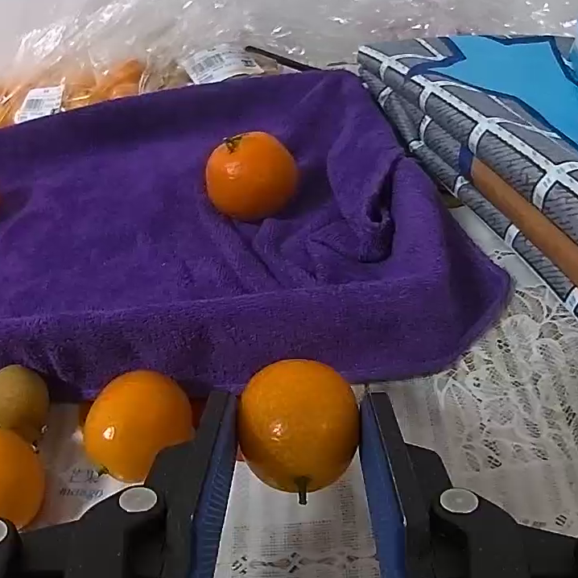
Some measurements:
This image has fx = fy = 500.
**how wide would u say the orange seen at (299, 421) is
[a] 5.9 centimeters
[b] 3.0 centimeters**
b

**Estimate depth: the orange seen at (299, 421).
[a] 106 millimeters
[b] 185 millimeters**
a

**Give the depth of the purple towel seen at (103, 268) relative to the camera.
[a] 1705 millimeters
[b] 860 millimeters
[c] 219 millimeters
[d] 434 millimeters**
c

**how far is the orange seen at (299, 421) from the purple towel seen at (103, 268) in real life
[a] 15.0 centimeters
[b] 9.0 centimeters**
a

